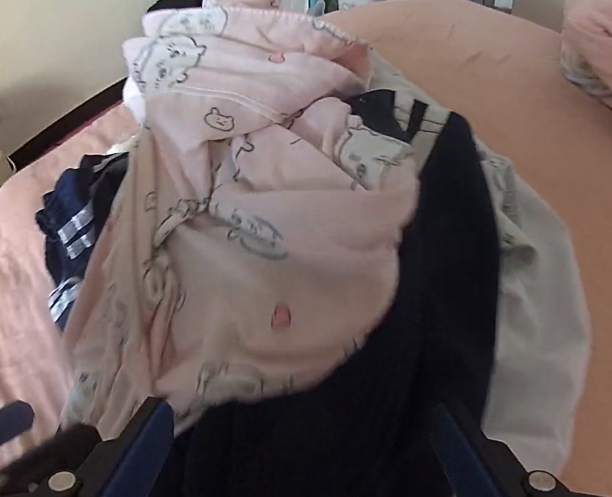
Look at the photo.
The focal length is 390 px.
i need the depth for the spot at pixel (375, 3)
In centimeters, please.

approximately 66.3 cm

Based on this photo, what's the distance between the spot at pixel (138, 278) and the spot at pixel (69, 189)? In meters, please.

approximately 0.128 m

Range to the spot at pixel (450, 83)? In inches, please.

approximately 16.6 in

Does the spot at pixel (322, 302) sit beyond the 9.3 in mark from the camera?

no

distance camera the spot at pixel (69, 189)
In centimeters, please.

approximately 22.5 cm

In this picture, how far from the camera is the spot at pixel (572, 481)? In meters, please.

approximately 0.149 m

